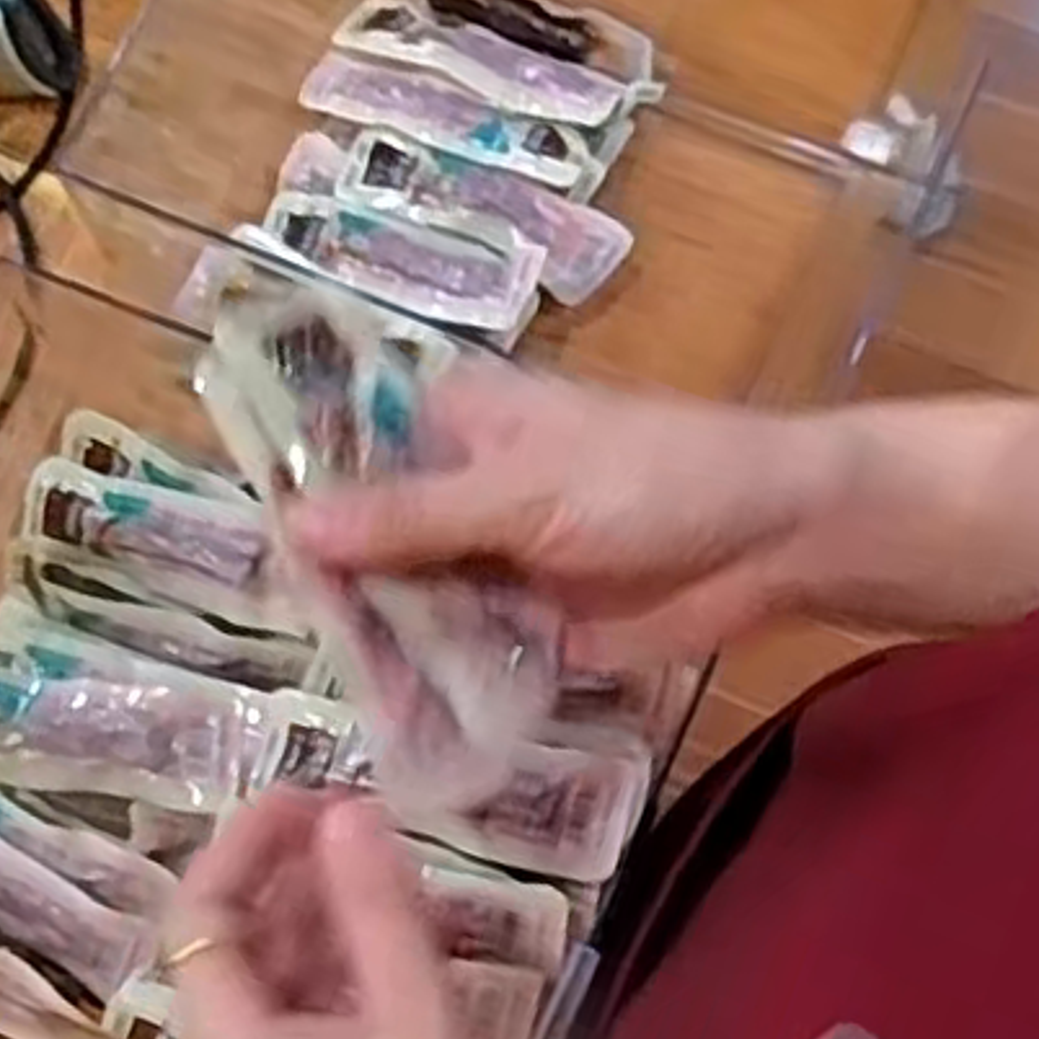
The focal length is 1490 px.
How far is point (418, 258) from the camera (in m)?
0.582
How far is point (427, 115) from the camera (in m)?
0.597
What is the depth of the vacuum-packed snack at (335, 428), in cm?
35.8
